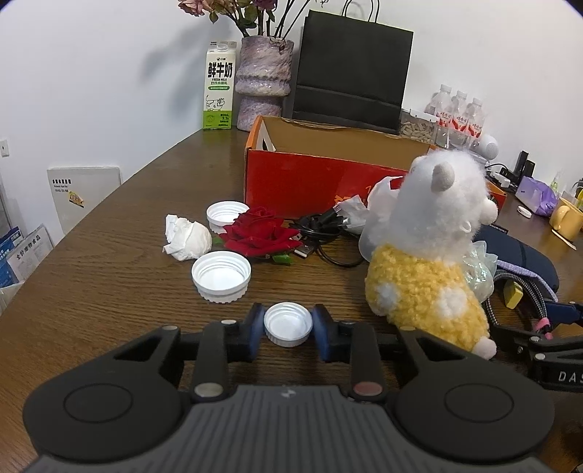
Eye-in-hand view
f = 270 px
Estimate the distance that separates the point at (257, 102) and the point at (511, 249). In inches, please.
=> 23.0 in
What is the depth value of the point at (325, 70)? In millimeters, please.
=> 532 mm
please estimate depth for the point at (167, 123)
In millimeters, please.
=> 707 mm
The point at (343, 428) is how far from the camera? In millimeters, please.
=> 46 mm
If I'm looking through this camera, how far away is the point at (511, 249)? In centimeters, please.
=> 23.2 cm
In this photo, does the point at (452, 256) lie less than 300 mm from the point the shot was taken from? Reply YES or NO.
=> YES
